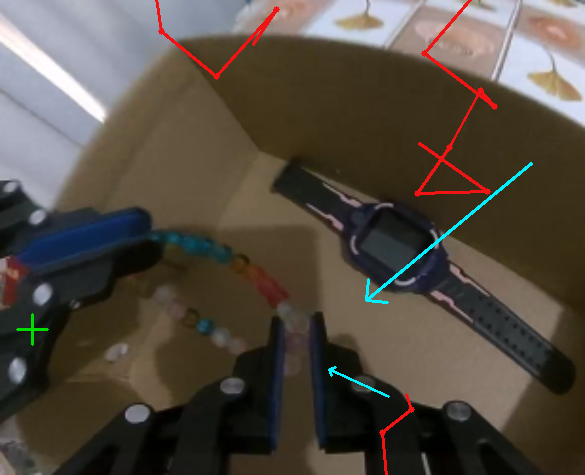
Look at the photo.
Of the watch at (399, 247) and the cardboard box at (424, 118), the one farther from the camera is the watch.
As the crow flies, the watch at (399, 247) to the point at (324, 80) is 4 inches.
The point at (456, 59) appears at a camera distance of 8 inches.
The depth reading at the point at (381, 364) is 6 inches.
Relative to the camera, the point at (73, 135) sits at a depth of 35 inches.
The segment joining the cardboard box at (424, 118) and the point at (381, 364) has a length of 5 inches.
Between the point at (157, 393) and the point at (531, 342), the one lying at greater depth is the point at (157, 393).
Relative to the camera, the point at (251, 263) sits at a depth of 8 inches.
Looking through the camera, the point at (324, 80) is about 5 inches away.
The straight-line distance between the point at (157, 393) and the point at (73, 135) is 44 inches.
